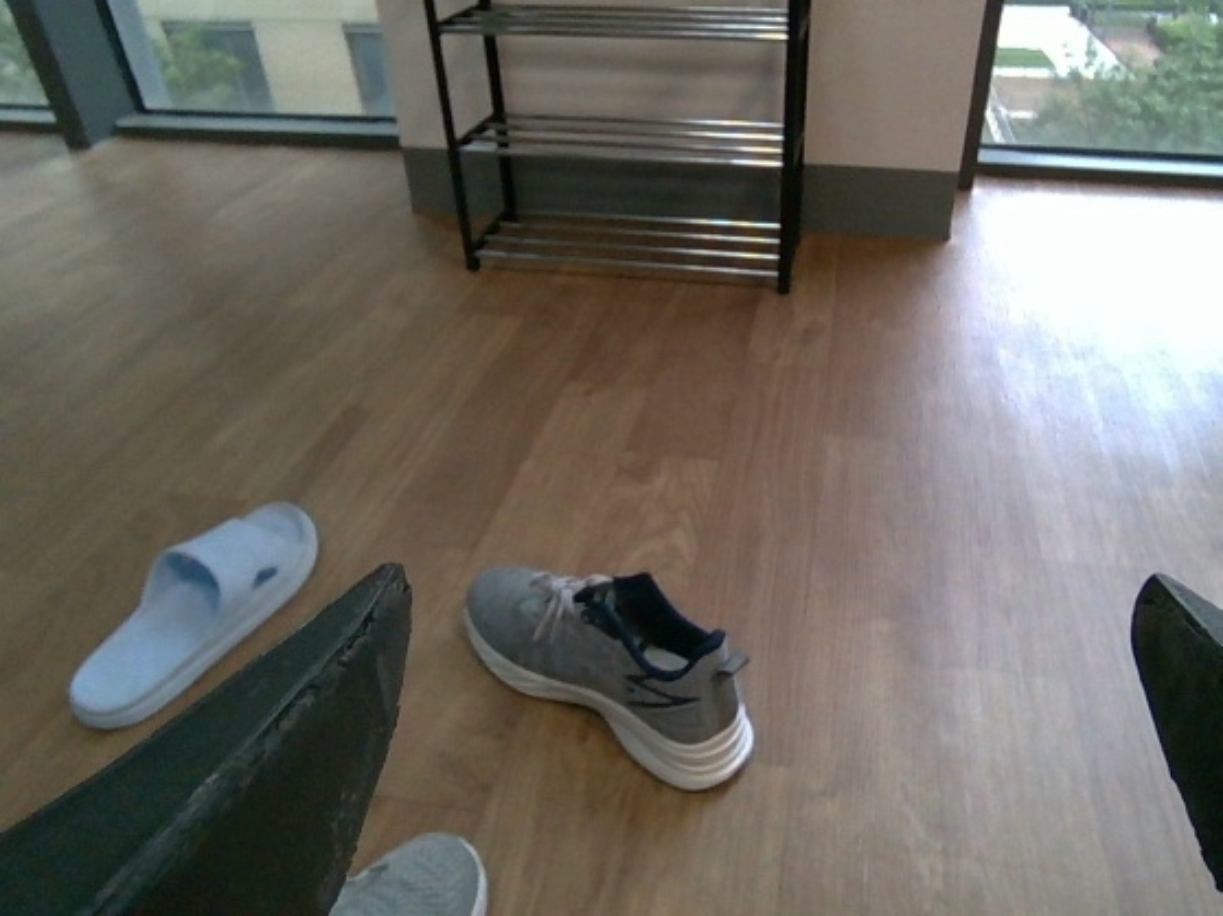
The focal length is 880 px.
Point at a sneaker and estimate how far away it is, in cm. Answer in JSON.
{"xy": [601, 643], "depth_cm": 62.8}
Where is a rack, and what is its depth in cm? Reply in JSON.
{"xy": [513, 143], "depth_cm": 144.6}
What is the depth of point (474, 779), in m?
0.645
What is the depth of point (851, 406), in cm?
106.3
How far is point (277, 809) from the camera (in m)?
0.073
